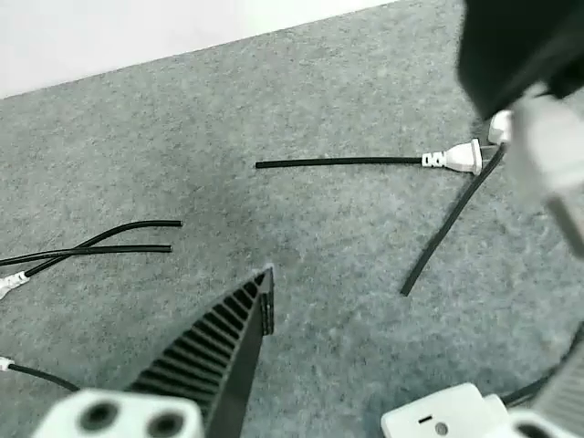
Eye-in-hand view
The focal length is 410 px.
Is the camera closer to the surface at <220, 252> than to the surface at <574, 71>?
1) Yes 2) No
2)
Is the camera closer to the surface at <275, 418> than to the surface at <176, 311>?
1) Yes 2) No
1)
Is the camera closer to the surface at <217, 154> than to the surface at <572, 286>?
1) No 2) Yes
1)
